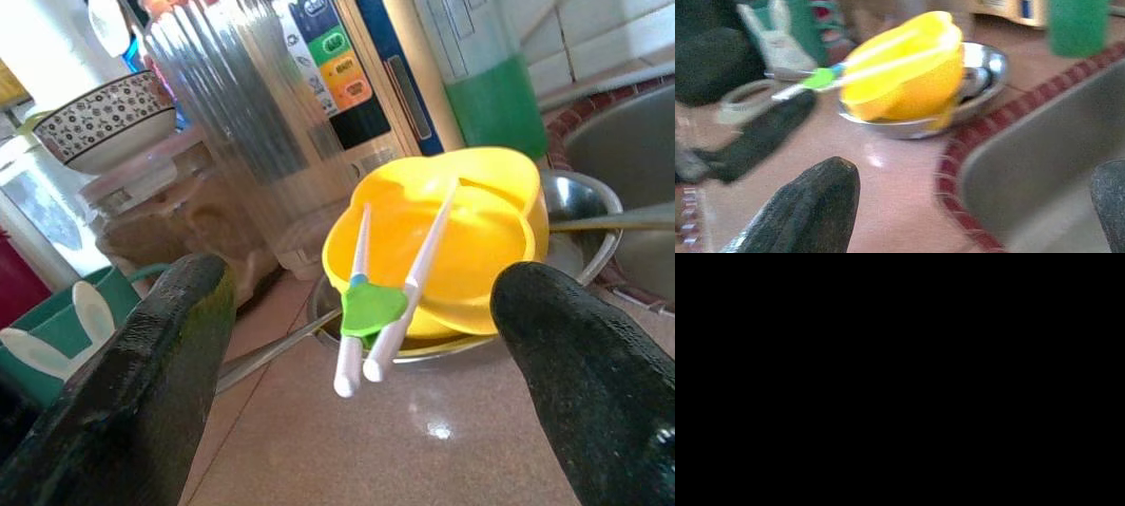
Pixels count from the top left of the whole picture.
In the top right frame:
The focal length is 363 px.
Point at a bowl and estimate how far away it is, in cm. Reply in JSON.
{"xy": [913, 70], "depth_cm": 29.1}
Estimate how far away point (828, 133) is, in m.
0.35
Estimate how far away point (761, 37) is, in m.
0.42
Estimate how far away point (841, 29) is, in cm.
45.3
